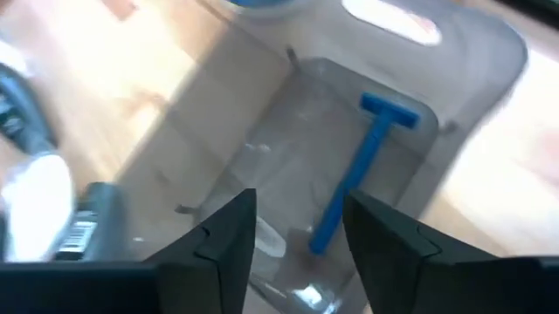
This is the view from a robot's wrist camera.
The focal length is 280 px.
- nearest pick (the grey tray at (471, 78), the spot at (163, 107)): The grey tray at (471, 78)
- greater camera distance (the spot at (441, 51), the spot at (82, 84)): The spot at (82, 84)
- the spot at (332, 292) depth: 19 cm
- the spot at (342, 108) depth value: 21 cm
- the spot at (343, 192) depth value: 20 cm
